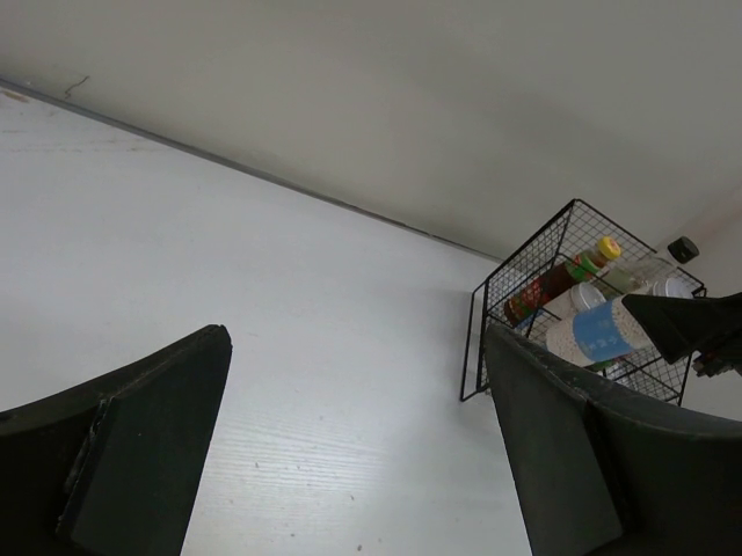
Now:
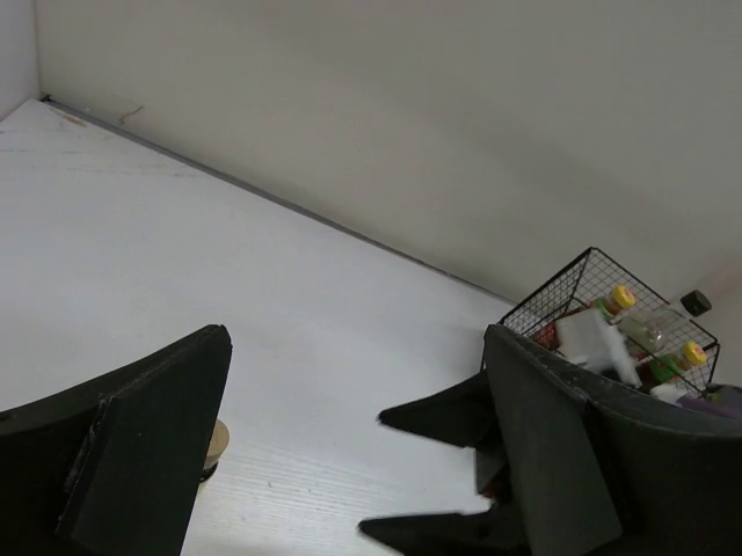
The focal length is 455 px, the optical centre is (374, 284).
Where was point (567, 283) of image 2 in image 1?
[551, 238]
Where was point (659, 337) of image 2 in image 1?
[646, 286]
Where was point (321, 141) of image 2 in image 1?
[286, 103]
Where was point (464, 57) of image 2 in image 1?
[431, 0]
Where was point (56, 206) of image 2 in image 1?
[1, 191]
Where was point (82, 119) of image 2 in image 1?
[22, 94]
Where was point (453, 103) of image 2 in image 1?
[423, 53]
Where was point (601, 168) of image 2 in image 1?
[581, 114]
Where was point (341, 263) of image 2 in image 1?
[318, 232]
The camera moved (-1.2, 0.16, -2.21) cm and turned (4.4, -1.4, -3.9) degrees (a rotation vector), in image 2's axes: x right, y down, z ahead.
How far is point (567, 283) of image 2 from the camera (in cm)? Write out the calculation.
Match in image 1: (551, 238)
Lens distortion: small
With the camera's turn undone = (551, 238) rotated by (-4.4, 1.4, 3.9) degrees = (565, 285)
Disparity in x = 565 - 567 = -2 px, too small to triangulate
Depth: about 81.6 cm
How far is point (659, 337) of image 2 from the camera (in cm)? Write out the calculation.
Match in image 1: (646, 286)
Lens distortion: small
With the camera's turn undone = (646, 286) rotated by (-4.4, 1.4, 3.9) degrees = (661, 341)
Disparity in y = 341 - 337 = 4 px, too small to triangulate
Depth: about 61.7 cm
